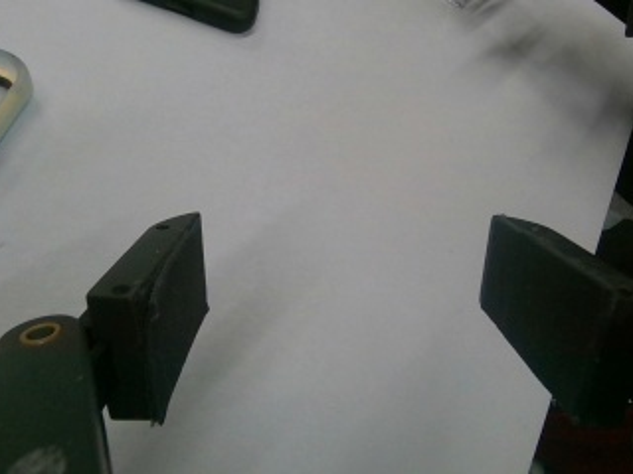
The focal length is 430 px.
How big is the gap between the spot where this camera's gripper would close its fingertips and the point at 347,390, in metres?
0.065

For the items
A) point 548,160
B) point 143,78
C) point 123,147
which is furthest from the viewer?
point 548,160

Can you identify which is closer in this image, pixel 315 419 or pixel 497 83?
pixel 315 419

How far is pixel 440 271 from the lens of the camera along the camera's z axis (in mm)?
196

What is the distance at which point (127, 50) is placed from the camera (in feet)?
0.622

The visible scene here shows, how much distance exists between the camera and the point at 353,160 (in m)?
0.210

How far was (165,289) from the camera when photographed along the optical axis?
0.240ft

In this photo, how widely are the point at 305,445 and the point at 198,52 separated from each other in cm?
17.9

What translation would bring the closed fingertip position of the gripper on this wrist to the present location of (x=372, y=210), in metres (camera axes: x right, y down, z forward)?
(0.020, -0.014, 0.086)

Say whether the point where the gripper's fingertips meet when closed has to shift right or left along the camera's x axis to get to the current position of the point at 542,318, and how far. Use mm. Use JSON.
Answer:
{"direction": "right", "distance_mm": 38}

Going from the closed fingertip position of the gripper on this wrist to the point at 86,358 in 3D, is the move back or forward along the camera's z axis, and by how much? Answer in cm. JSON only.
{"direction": "back", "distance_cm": 5.3}

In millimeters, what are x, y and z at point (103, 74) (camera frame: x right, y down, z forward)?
(-90, -69, 178)

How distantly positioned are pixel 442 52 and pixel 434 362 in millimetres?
220

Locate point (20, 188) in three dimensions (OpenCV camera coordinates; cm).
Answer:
(-10.0, -1.6, 14.1)

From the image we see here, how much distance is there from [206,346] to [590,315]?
0.354 ft

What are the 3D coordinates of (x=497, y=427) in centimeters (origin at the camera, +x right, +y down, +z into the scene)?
(7.0, 7.4, 16.7)

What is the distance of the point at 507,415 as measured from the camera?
172 mm

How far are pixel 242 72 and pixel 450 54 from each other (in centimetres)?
16.2

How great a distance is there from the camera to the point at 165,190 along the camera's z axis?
6.37 inches

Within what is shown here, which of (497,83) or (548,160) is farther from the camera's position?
(497,83)

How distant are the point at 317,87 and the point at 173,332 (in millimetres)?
180

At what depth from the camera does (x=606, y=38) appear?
1.406 feet

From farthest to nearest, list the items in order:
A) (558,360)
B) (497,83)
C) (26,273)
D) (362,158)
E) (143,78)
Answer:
(497,83), (362,158), (143,78), (26,273), (558,360)

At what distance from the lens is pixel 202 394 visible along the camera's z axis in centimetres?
13.2

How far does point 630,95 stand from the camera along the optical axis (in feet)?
1.254

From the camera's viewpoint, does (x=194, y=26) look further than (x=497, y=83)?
No

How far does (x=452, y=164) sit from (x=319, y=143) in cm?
8.0
